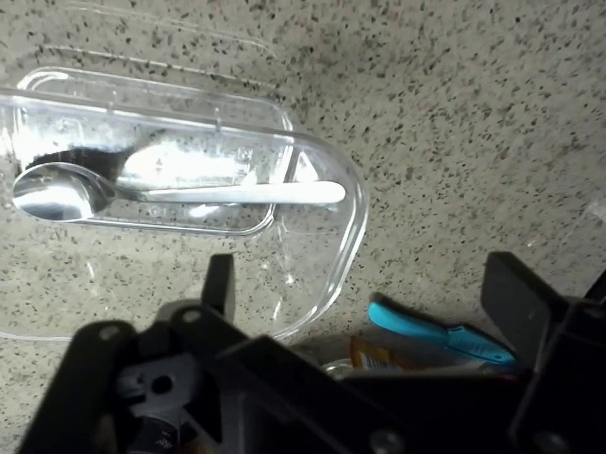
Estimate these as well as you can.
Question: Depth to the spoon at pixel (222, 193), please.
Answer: 28.9 cm

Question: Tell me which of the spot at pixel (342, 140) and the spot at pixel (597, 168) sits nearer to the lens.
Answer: the spot at pixel (342, 140)

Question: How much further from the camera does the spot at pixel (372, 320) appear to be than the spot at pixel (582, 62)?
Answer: 9.1 cm

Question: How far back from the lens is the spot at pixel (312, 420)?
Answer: 7.5 cm

